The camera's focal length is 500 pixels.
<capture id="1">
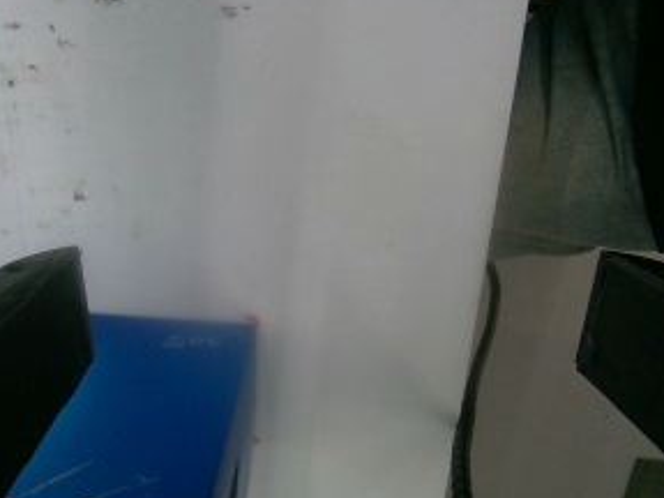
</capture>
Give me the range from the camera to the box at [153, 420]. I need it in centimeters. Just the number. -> 23.4
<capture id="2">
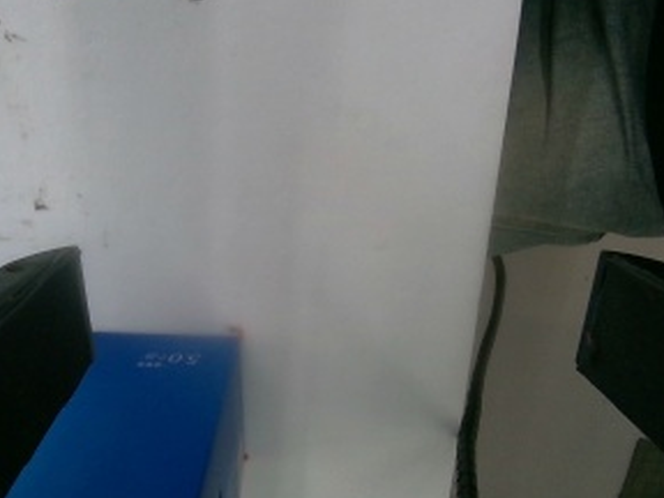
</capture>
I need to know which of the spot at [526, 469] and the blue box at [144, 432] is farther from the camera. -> spot at [526, 469]
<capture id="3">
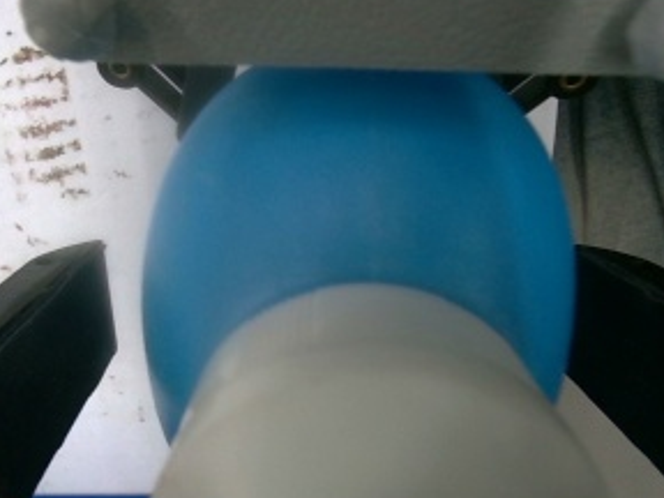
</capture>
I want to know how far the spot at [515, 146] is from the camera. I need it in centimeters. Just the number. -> 8.5
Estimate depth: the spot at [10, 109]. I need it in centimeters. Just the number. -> 22.4
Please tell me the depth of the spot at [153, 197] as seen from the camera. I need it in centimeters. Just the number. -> 24.2
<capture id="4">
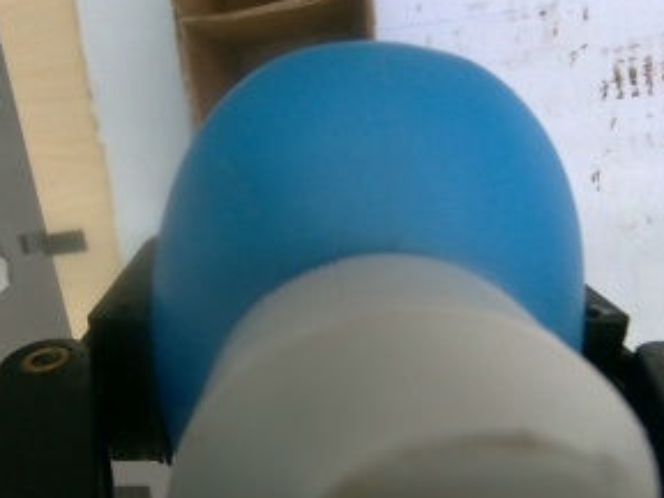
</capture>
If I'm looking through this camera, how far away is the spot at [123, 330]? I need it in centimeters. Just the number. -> 8.9
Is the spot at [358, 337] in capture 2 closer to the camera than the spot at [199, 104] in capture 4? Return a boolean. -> False
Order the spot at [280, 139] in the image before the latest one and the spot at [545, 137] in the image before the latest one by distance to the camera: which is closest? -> spot at [280, 139] in the image before the latest one
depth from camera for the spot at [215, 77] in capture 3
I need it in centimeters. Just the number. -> 10.1
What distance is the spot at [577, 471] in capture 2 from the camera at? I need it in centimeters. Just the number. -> 116.9
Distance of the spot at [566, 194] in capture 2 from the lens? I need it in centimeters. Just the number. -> 40.7
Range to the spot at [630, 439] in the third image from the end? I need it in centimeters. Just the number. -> 114.9
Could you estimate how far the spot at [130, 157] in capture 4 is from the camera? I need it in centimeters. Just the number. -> 44.0
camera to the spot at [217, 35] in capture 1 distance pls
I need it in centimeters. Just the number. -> 27.9
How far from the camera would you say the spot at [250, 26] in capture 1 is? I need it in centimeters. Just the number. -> 27.9
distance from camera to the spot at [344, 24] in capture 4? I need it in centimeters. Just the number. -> 28.5
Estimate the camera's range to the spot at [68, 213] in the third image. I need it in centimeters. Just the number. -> 24.2
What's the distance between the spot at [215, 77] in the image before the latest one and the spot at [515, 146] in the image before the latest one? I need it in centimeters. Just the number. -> 5.9
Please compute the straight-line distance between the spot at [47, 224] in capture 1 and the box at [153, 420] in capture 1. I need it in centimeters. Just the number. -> 15.7
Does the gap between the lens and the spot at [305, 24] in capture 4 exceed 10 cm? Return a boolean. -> True
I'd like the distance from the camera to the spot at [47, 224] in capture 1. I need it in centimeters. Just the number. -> 30.7
